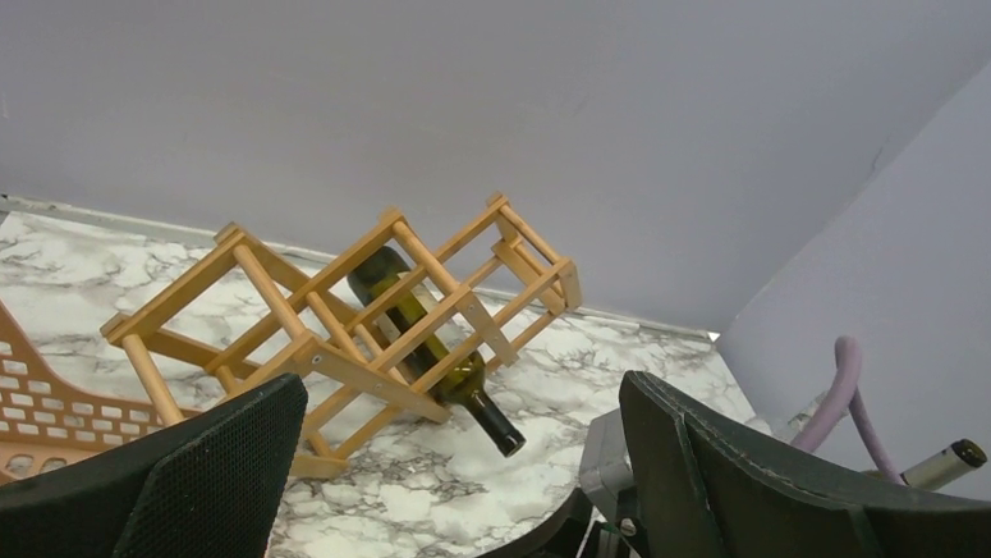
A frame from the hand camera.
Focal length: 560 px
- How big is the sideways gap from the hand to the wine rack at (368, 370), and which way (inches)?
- About 3.4 inches left, I think.
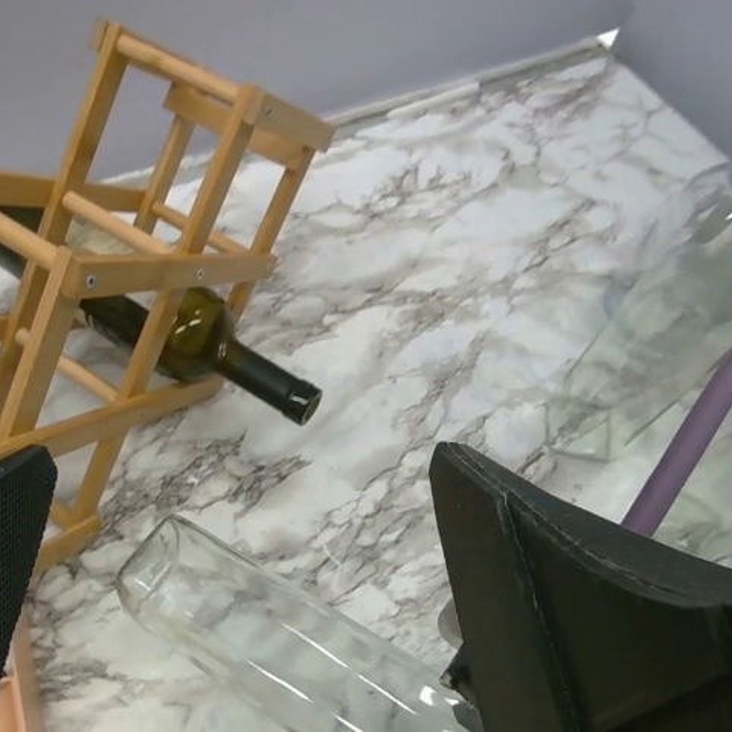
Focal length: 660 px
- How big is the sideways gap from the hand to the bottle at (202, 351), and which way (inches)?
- About 1.6 inches left, I think.
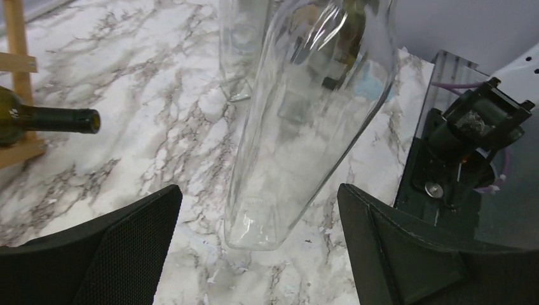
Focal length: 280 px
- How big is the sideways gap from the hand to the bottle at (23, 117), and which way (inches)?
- About 10.5 inches left, I think.
